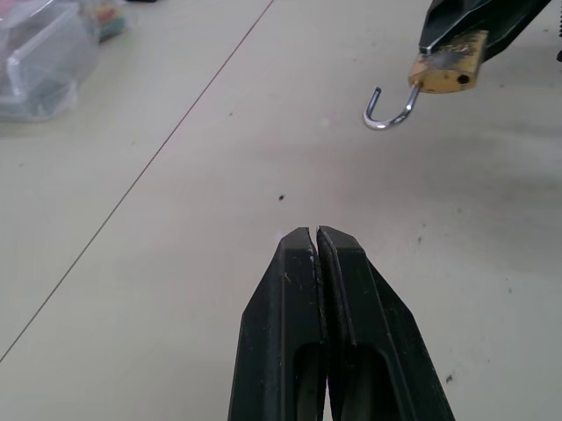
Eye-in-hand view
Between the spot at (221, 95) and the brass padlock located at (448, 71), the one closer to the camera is the brass padlock located at (448, 71).
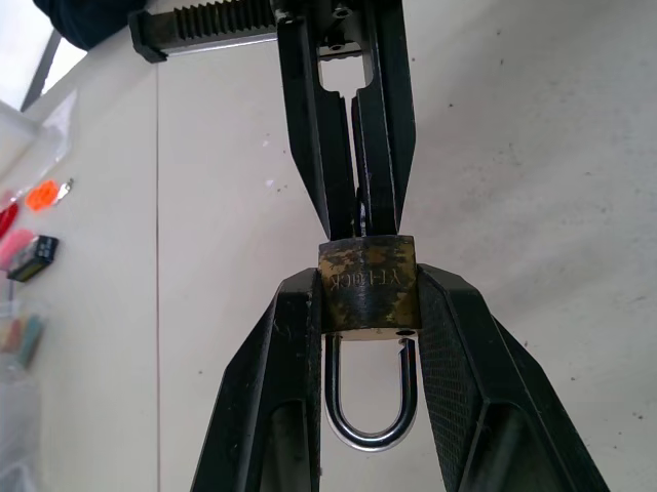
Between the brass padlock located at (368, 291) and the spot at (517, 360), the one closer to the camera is the spot at (517, 360).
